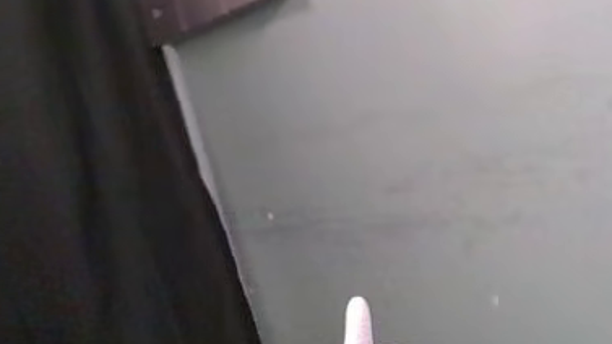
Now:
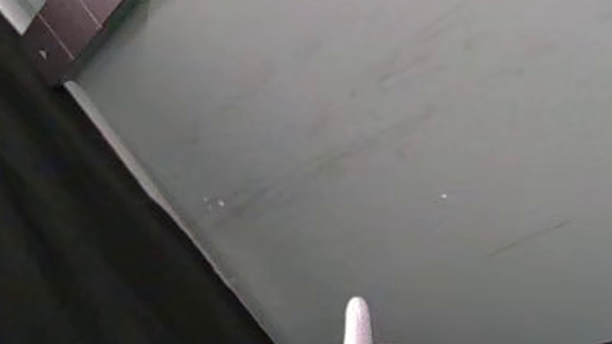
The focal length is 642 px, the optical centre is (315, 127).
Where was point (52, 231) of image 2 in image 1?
[103, 181]
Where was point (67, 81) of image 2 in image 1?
[166, 45]
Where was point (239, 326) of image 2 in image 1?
[241, 336]
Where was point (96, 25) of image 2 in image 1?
[222, 9]
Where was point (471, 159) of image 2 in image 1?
[536, 279]
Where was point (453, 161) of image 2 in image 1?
[518, 273]
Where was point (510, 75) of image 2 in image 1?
[610, 219]
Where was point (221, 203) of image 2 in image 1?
[270, 216]
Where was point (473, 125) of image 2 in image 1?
[552, 249]
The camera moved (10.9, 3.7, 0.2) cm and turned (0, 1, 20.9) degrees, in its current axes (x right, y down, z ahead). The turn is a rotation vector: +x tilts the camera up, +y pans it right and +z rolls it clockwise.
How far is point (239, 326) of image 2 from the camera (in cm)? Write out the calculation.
In image 1: (241, 336)
Lens distortion: small
Without the rotation = (241, 336) rotated by (0, -1, -20.9) degrees = (309, 351)
Shift in x = 309 - 239 = 70 px
Pixels from centre = 309 - 315 = -6 px
Depth = (focal length · move right - pixels from centre · move ahead) / shift = (642 · 10.9 - (-6) · 0.2) / 70 = (6997.8 - (-1.2)) / 70 = 6999 / 70 = 100.0 cm
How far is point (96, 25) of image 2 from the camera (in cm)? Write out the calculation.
In image 1: (222, 9)
Lens distortion: small
Without the rotation = (222, 9) rotated by (0, -1, -20.9) degrees = (175, 52)
Shift in x = 175 - 96 = 79 px
Pixels from centre = 175 - 315 = -140 px
Depth = (focal length · move right - pixels from centre · move ahead) / shift = (642 · 10.9 - (-140) · 0.2) / 79 = (6997.8 - (-28)) / 79 = 7025.8 / 79 = 88.9 cm
